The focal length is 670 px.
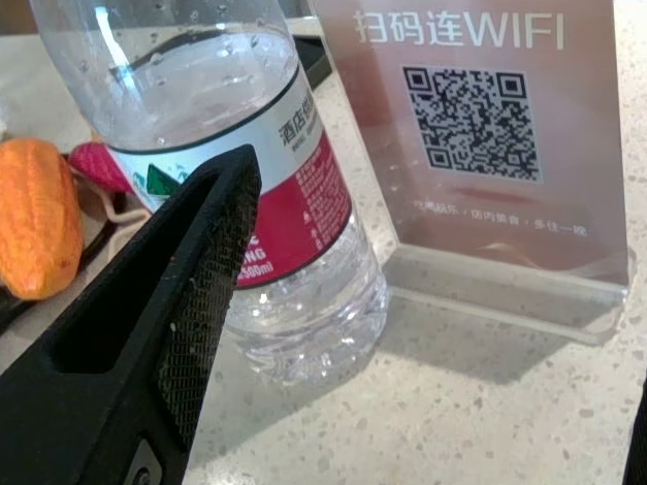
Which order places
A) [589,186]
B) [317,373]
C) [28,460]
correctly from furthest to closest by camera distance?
1. [317,373]
2. [589,186]
3. [28,460]

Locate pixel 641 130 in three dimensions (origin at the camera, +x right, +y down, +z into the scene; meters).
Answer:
(0.154, -0.054, 0.305)

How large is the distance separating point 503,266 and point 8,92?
480 millimetres

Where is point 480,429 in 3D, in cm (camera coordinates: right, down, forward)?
(5.5, 6.5, 23.2)

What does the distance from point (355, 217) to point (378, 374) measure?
6.3 cm

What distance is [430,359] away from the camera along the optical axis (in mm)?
260

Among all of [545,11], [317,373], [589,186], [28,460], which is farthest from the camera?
[317,373]

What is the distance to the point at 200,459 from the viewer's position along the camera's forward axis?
10.36 inches

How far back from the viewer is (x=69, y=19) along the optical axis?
0.18 m

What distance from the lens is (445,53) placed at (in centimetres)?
21.2

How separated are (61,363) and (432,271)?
211 mm

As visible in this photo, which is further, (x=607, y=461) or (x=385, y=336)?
(x=385, y=336)

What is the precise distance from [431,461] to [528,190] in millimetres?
100

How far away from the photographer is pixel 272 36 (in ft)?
0.63

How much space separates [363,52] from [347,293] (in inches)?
3.37

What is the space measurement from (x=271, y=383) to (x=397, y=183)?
94 millimetres

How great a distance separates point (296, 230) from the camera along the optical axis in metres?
0.22

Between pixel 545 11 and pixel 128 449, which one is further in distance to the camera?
pixel 545 11

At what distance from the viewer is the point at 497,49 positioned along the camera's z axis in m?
0.20

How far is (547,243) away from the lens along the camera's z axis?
250mm

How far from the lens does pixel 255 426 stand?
0.27 m

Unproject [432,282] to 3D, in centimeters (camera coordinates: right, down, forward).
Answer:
(4.6, 1.7, 28.3)

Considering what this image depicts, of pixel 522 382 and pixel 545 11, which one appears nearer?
pixel 545 11
